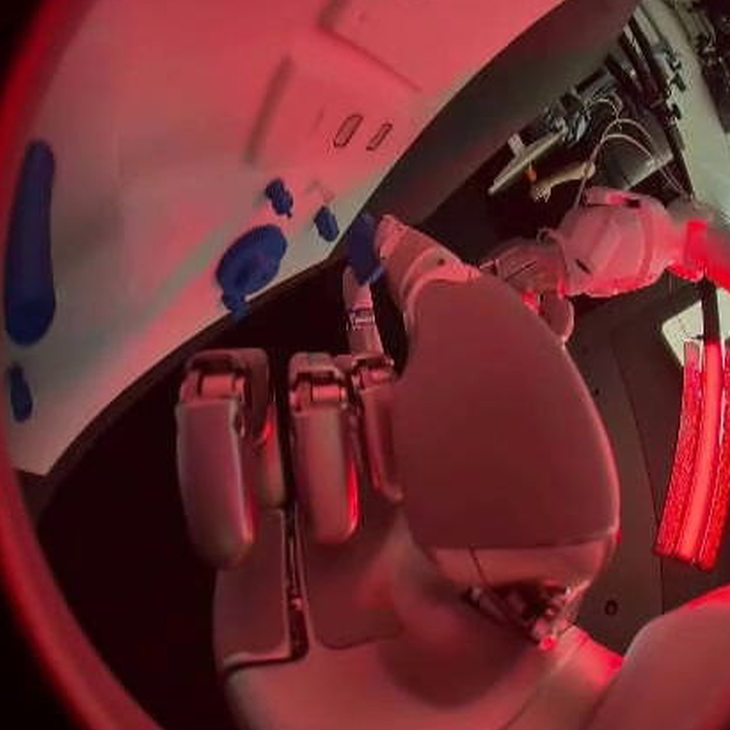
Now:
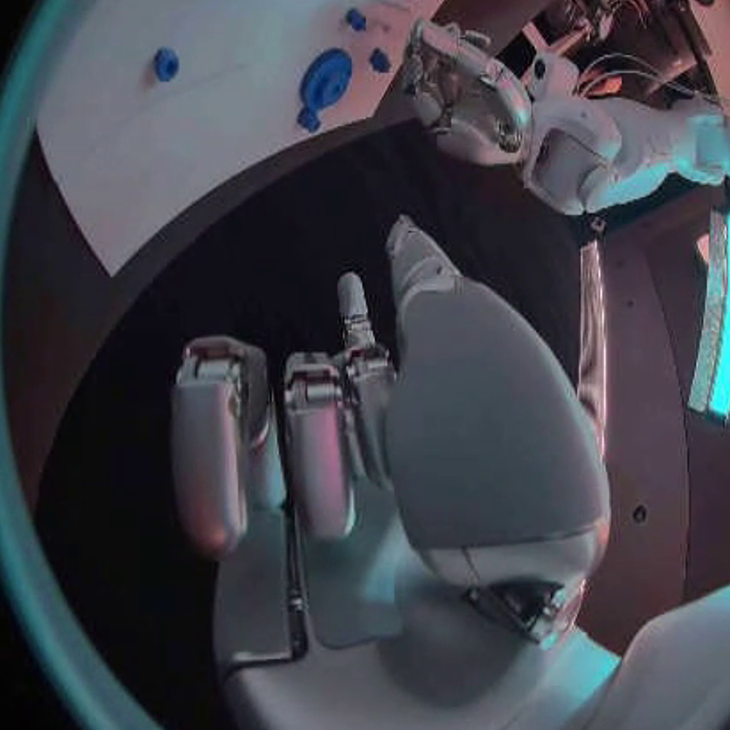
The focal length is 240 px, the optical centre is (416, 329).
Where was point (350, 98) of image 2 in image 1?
[292, 258]
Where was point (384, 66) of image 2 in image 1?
[332, 232]
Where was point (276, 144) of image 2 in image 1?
[197, 328]
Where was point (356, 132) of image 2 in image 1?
[307, 273]
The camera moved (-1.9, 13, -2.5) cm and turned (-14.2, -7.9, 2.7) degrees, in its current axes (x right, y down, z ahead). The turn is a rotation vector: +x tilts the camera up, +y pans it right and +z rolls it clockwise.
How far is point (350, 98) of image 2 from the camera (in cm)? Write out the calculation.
Match in image 1: (292, 258)
Lens distortion: too large to triangulate
Estimated depth ≈ 25.3 cm
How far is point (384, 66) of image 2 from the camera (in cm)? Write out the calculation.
Match in image 1: (332, 232)
Lens distortion: too large to triangulate
Estimated depth ≈ 21.3 cm
